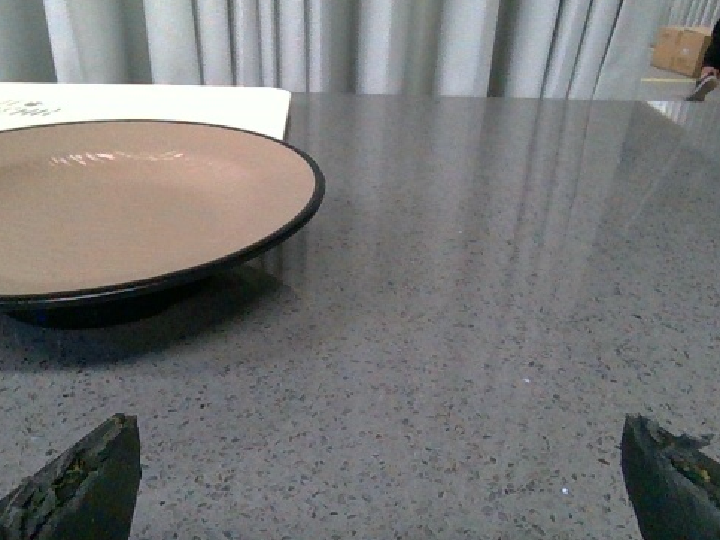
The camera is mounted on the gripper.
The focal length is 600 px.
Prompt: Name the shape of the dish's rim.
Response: Round

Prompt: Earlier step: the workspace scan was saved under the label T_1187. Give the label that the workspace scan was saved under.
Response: T_1187

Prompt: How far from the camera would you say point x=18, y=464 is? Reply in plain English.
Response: Roughly 181 mm from the viewpoint.

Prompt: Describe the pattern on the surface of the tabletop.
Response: The tabletop is grey with fine speckles all over it.

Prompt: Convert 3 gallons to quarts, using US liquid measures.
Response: Three US gallons equal 12 US quarts.

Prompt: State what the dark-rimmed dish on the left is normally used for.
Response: It is normally used for serving or holding food.

